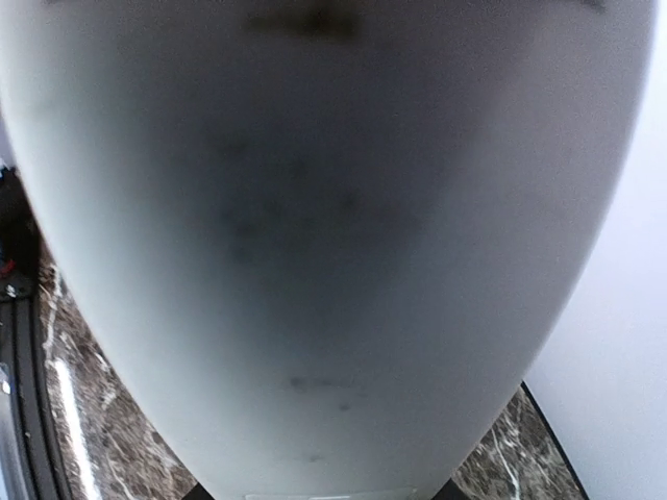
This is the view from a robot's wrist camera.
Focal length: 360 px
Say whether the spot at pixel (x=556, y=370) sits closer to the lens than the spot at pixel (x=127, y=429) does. no
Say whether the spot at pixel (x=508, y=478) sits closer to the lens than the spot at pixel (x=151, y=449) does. no
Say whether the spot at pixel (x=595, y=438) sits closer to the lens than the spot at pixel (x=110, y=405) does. no
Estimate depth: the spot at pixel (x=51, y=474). 10.7 inches
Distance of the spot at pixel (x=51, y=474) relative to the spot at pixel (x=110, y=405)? 4.8 inches
